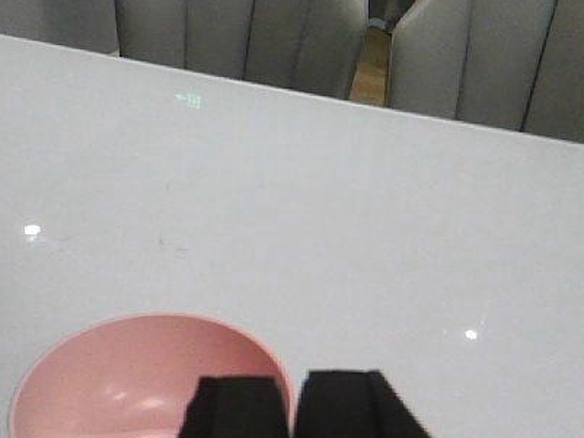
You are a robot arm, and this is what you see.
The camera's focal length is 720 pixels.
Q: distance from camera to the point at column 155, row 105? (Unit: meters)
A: Somewhere near 0.834 m.
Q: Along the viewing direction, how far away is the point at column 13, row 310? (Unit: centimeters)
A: Around 48.5 cm.
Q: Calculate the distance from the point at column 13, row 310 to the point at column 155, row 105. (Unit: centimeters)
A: It comes to 40.0 cm.
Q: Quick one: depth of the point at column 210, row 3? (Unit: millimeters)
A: Roughly 1374 mm.
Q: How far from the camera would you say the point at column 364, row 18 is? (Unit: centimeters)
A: That's 123.1 cm.
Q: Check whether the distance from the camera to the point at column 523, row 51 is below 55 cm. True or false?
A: false
